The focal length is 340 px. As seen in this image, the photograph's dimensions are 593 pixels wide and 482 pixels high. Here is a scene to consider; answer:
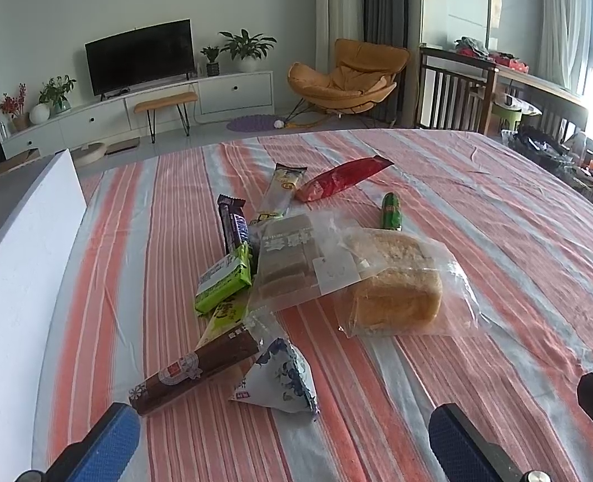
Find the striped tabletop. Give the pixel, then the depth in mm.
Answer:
(528, 236), 381 mm

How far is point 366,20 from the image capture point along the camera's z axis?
2.366 meters

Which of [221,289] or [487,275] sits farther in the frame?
[487,275]

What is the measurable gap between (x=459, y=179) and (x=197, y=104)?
2.494 m

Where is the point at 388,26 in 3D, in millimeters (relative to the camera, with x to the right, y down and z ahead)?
(716, -1716, 2249)

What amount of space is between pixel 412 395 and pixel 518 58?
124.29 inches

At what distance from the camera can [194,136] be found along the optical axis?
7.891ft

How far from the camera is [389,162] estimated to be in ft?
1.429

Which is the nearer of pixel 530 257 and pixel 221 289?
pixel 221 289

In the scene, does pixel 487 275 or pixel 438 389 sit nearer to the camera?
pixel 438 389

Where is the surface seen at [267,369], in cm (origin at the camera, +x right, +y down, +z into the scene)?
(-1.7, 7.3, 18.5)

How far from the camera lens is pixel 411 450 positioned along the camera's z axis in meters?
0.172

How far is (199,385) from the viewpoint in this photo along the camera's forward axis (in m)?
0.212

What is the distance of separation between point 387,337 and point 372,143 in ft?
1.546

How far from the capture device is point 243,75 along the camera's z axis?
2555mm

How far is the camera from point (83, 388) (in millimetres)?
204

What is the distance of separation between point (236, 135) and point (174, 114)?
0.626 metres

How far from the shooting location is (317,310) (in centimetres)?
27.2
